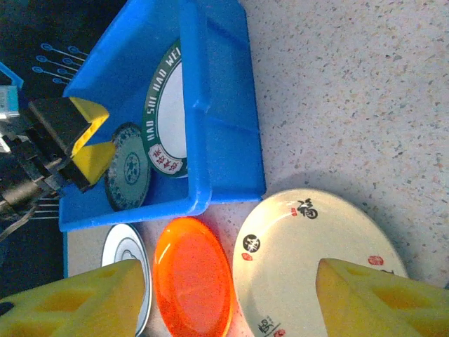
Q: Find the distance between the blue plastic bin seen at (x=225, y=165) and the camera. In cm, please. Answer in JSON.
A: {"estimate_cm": 22.2}
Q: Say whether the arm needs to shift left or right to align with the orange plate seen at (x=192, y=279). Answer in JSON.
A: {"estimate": "left"}
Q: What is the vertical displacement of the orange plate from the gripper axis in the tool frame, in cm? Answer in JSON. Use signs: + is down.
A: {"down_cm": 19.5}
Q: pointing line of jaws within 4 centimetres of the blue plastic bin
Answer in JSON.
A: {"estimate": true}
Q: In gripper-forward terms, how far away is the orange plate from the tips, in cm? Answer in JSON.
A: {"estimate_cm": 17.5}
